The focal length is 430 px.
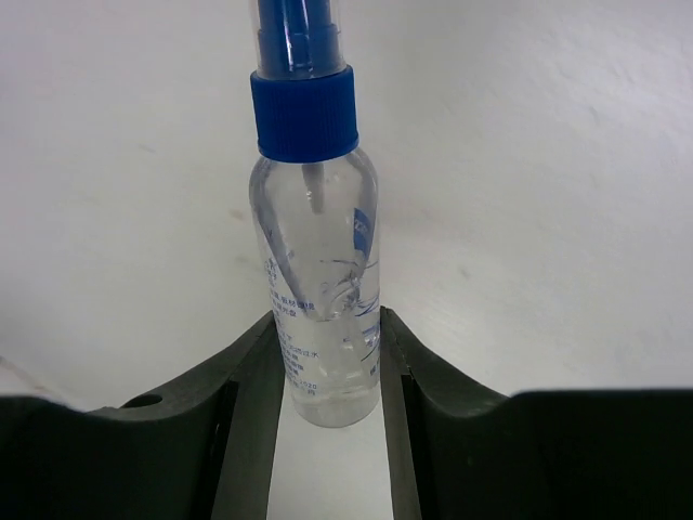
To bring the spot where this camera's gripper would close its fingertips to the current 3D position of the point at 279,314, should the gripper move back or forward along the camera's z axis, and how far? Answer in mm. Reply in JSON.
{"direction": "back", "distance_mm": 41}

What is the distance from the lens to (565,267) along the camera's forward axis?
0.663 feet

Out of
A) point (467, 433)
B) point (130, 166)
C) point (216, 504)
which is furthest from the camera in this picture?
point (130, 166)

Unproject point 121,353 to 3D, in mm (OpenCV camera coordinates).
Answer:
(-154, 62, 289)

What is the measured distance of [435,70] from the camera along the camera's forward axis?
0.193 metres

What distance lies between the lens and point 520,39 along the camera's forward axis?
0.596ft

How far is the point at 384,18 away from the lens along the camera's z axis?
7.59 inches

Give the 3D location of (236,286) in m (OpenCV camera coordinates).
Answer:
(-0.066, 0.014, 0.251)

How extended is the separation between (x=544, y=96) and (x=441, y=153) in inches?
1.95

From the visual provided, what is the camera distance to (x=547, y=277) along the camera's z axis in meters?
0.205

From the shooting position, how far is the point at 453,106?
196mm

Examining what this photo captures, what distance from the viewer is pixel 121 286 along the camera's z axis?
273 mm

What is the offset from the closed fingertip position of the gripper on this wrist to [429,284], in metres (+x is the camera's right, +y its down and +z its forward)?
(0.047, -0.008, 0.072)

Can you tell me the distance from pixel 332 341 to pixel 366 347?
0.011 metres

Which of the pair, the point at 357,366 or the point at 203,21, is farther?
the point at 203,21

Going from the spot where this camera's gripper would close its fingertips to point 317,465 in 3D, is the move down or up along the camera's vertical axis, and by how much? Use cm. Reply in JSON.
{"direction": "down", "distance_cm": 11.0}

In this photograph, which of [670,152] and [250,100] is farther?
[250,100]

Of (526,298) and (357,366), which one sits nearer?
(357,366)

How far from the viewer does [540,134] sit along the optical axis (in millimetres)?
190

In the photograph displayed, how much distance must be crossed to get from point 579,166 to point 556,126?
0.068ft

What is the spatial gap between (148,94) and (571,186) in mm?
221

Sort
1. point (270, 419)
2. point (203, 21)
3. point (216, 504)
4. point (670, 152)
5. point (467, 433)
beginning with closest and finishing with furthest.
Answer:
point (467, 433)
point (216, 504)
point (270, 419)
point (670, 152)
point (203, 21)

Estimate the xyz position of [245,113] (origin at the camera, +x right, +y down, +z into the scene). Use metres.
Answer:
(-0.054, -0.078, 0.221)

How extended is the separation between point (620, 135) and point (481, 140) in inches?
2.28

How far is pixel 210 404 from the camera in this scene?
2.82 inches

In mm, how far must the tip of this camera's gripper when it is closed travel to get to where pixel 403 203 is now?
87

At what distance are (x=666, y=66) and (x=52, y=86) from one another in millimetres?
311
